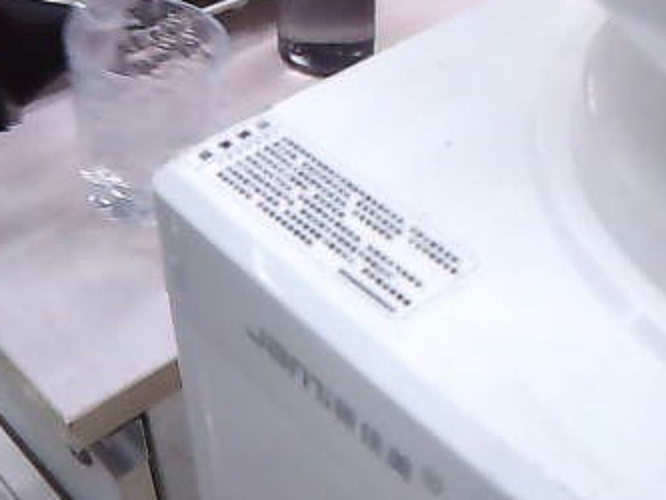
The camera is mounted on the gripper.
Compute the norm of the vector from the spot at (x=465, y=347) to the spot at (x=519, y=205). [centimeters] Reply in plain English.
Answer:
The 3D distance between the spot at (x=465, y=347) and the spot at (x=519, y=205) comes to 4.9 centimeters.
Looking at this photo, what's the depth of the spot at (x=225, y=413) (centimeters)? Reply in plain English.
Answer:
In this image, the depth of the spot at (x=225, y=413) is roughly 27.4 centimeters.
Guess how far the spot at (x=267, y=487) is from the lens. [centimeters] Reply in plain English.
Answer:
The estimated depth of the spot at (x=267, y=487) from the camera is 27.2 centimeters.
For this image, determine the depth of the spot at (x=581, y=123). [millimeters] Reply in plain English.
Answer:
The spot at (x=581, y=123) lies at roughly 239 millimeters from the camera.
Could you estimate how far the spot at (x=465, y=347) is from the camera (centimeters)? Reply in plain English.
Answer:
The spot at (x=465, y=347) lies at roughly 19.4 centimeters from the camera.
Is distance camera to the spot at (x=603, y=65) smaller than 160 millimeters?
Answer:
no
